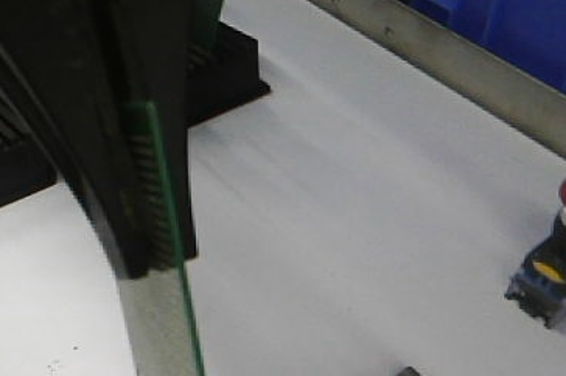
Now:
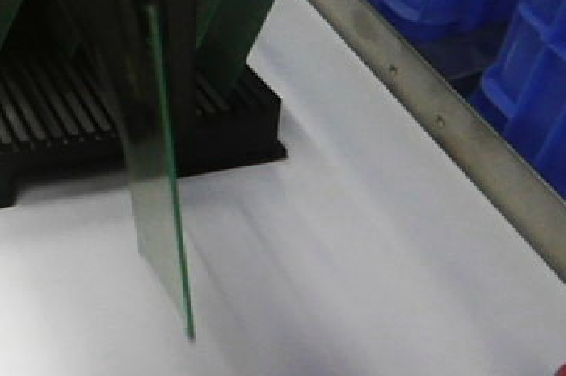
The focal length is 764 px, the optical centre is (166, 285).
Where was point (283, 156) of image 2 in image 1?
[268, 91]
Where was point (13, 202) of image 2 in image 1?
[56, 180]
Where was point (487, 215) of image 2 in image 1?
[451, 99]
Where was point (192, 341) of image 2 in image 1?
[243, 258]
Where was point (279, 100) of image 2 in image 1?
[255, 41]
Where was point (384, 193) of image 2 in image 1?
[361, 101]
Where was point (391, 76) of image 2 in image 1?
[334, 5]
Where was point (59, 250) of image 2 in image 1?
hidden
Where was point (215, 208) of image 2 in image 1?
[225, 146]
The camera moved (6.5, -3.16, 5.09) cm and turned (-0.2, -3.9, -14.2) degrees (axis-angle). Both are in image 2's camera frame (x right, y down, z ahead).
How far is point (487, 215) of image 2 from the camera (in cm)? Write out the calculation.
Same point in image 1: (451, 99)
Lens distortion: small
Corrected for the turn = (451, 99) rotated by (0.2, 3.9, 14.2) degrees = (551, 175)
Disparity in x = 551 - 487 = 64 px
Pixels from centre = 551 - 166 = 385 px
Depth = (focal length × move right - pixels from centre × move ahead) / disparity = (764 × 6.5 - 385 × 5.09) / 64 = (4966 - 1959.65) / 64 = 3006.35 / 64 = 47.0 cm
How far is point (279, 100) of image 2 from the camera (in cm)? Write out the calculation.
Same point in image 1: (255, 41)
Lens distortion: small
Corrected for the turn = (255, 41) rotated by (0.2, 3.9, 14.2) degrees = (366, 71)
Disparity in x = 366 - 279 = 87 px
Pixels from centre = 366 - 166 = 200 px
Depth = (focal length × move right - pixels from centre × move ahead) / disparity = (764 × 6.5 - 200 × 5.09) / 87 = (4966 - 1018) / 87 = 3948 / 87 = 45.4 cm
